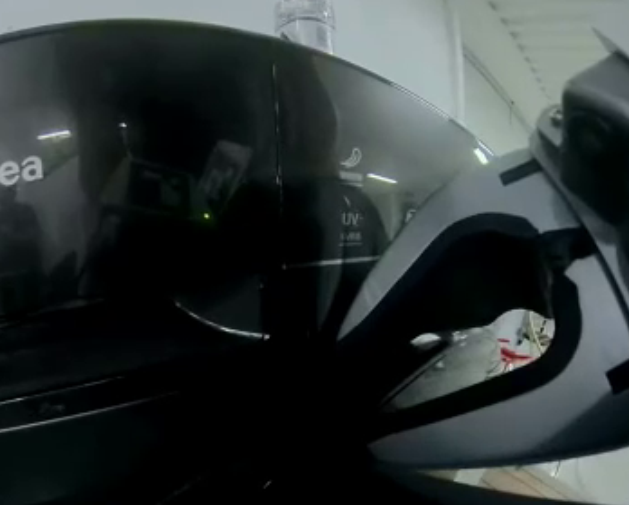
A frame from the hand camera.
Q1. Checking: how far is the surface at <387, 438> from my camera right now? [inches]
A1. About 3.3 in.

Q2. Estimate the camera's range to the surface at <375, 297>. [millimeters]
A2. It's roughly 118 mm from the lens.

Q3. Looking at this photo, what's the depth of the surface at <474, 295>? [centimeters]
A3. I'd say 13.1 cm.

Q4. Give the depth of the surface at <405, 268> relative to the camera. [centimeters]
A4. Looks like 11.5 cm.

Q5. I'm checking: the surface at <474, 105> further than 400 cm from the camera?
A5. No.

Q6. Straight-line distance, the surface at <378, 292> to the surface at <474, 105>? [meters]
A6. Somewhere around 2.683 m.

